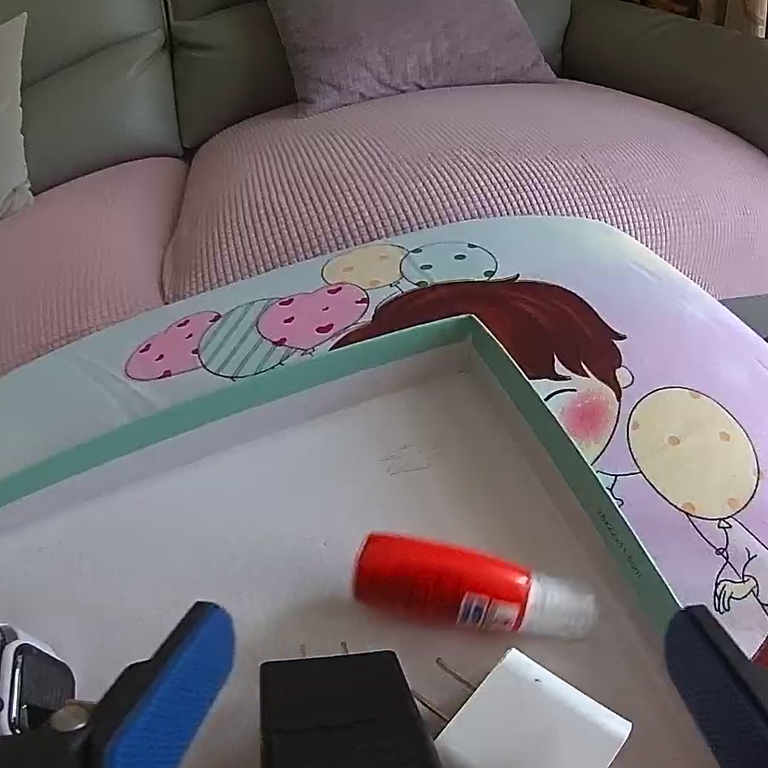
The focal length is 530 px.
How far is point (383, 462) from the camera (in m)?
0.21
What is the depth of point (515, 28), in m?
0.63
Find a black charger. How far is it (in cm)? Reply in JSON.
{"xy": [350, 750], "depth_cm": 10.3}
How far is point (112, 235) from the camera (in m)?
0.42
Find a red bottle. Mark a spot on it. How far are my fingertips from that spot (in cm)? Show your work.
Where the fingertips would meet: at (449, 599), depth ~ 12.9 cm
Red bottle: at (436, 582), depth ~ 15.1 cm
Forward = object depth - fingertip depth = 15.1 - 12.9 = 2.2 cm
Right of the fingertips ~ -0.4 cm
Down from the fingertips ~ 0.1 cm
Total distance = sqrt(forward**2 + right**2 + down**2) = sqrt(2.2**2 + (-0.4)**2 + 0.1**2) = 2.2 cm
